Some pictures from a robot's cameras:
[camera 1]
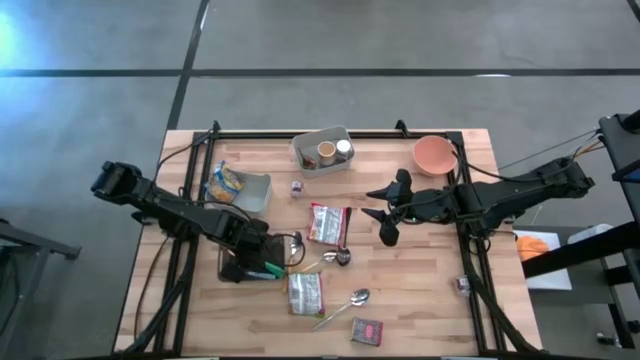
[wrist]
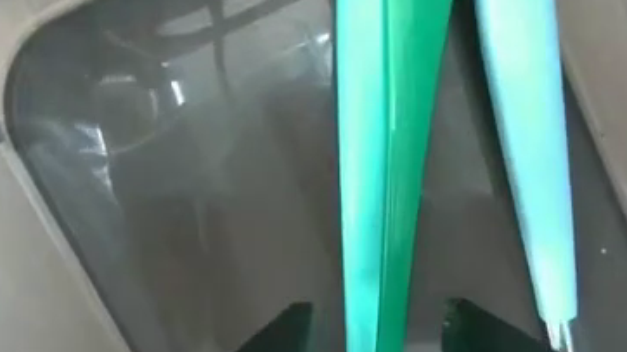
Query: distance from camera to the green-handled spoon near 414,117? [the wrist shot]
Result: 106 millimetres
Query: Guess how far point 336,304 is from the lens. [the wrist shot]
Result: 133 millimetres
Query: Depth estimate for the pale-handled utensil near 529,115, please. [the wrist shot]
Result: 120 millimetres
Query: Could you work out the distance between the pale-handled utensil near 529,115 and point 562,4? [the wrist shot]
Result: 30 millimetres
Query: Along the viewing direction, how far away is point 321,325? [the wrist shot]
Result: 133 millimetres
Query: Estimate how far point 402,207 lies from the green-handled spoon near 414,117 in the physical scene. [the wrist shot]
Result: 17 millimetres
